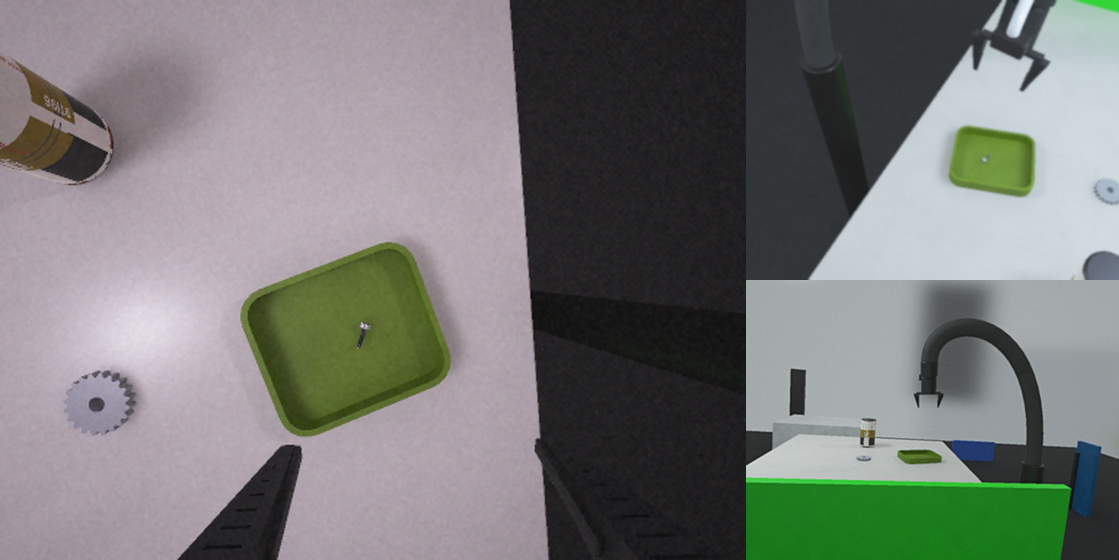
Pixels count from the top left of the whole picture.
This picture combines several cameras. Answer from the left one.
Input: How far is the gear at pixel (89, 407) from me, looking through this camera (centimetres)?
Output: 28.0
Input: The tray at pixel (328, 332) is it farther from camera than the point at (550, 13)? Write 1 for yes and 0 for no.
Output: 0
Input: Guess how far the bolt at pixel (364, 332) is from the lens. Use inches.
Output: 11.6
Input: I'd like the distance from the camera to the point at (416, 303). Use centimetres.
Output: 30.5
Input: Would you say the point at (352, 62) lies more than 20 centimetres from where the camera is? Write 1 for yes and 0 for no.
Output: 1
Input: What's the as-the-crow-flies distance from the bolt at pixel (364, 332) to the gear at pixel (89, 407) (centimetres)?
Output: 23.1
